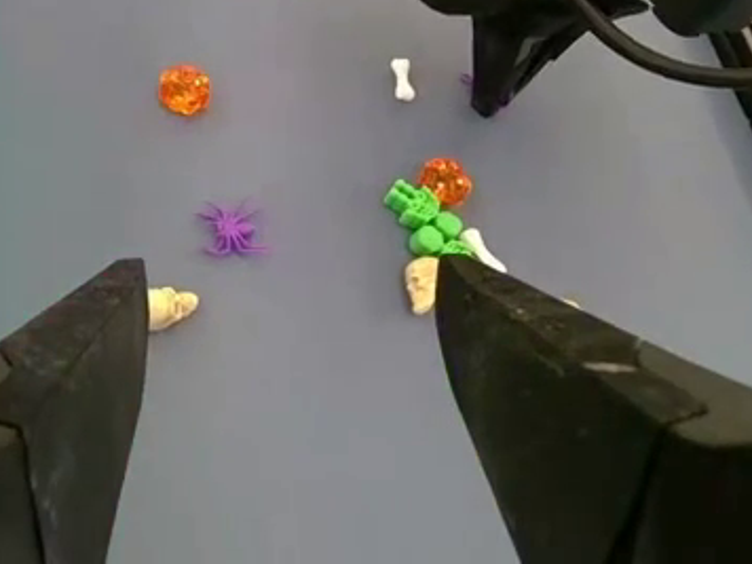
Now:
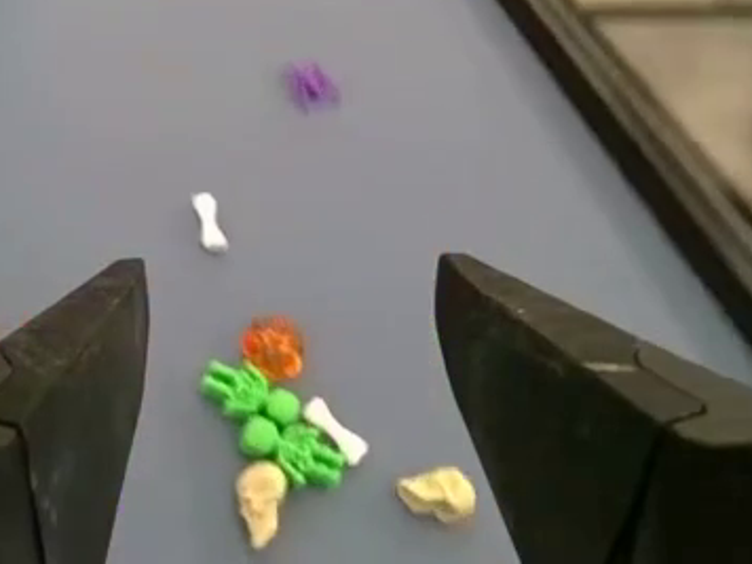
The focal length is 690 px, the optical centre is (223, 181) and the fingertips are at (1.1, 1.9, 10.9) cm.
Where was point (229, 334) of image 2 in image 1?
[410, 165]
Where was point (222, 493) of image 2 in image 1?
[393, 274]
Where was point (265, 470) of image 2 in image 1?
[430, 261]
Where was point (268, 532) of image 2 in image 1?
[427, 303]
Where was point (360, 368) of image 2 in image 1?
[511, 217]
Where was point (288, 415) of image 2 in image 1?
[452, 230]
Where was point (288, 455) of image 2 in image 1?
[450, 257]
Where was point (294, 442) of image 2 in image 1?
[455, 249]
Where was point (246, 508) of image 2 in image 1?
[412, 284]
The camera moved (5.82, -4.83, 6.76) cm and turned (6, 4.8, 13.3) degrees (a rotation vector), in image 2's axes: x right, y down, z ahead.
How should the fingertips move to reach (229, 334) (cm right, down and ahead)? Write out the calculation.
Match in image 1: (410, 165)
Lens distortion: small
With the camera's turn undone = (410, 165) rotated by (-6, -4.8, -13.3) degrees = (349, 201)
Shift in y = 201 - 334 = -133 px
Pixels from centre = 201 - 181 = 20 px
Depth = (focal length × move down - pixels from centre × move ahead) / shift = (690 × (-4.83) - 20 × 6.76) / (-133) = (-3332.7 - 135.2) / (-133) = -3467.9 / (-133) = 26.1 cm
Right of the camera = (x - centre x) × depth / focal length = (229 - 223) × 26.1 / 690 = 0.2 cm
Down from the camera = (y - centre y) × depth / focal length = (334 - 181) × 26.1 / 690 = 5.8 cm
From the fingertips = (right, down, depth) - fingertips = (0.2, 5.8, 26.1) - (1.1, 1.9, 10.9) = (-0.9, 3.9, 15.2) cm
If I closed now, would that point be between the fingertips? no
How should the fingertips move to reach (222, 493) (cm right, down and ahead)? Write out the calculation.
Match in image 1: (393, 274)
Lens distortion: small
With the camera's turn undone = (393, 274) rotated by (-6, -4.8, -13.3) degrees = (361, 311)
Shift in y = 311 - 493 = -182 px
Pixels from centre = 311 - 181 = 130 px
Depth = (focal length × move down - pixels from centre × move ahead) / shift = (690 × (-4.83) - 130 × 6.76) / (-182) = (-3332.7 - 878.8) / (-182) = -4211.5 / (-182) = 23.1 cm
Right of the camera = (x - centre x) × depth / focal length = (222 - 223) × 23.1 / 690 = 0.0 cm
Down from the camera = (y - centre y) × depth / focal length = (493 - 181) × 23.1 / 690 = 10.4 cm
From the fingertips = (right, down, depth) - fingertips = (0.0, 10.4, 23.1) - (1.1, 1.9, 10.9) = (-1.1, 8.5, 12.2) cm
If I closed now, would that point be between the fingertips? no
